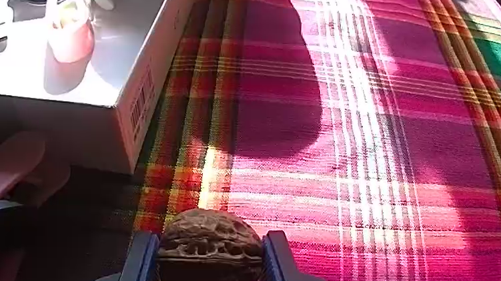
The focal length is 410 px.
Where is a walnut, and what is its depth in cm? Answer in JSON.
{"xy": [209, 257], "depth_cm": 10.4}
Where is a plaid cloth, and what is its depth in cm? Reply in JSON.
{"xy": [350, 98], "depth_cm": 17.0}
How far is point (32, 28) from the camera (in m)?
0.203
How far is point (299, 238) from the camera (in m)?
0.131
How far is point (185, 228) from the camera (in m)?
0.110
